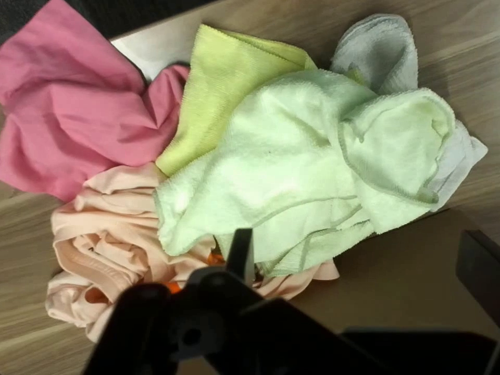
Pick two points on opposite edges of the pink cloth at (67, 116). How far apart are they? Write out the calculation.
Real size ≈ 16.1 cm
Endpoints: (28, 191), (108, 42)
Apparent size = √((108 - 28)² + (191 - 42)²) = 169 px
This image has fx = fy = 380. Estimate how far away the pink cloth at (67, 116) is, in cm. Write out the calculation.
Distance = focal length × real size / apparent size = 380 × 16.1 / 169 = 36.2 cm
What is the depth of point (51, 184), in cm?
38.6
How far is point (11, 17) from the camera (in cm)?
97.6
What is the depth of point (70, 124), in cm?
33.0
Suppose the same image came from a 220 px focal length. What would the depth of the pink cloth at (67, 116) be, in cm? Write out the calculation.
Distance = focal length × real size / apparent size = 220 × 16.1 / 169 = 21.0 cm
